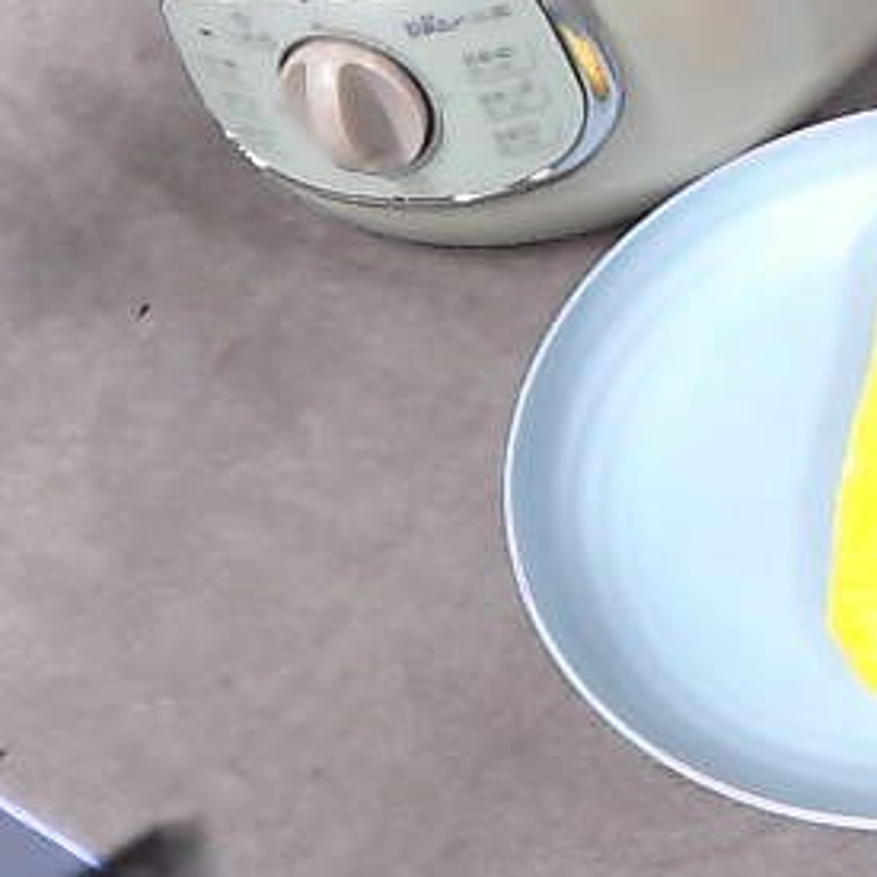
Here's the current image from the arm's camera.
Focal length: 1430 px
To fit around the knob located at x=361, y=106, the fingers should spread 4.0 centimeters.
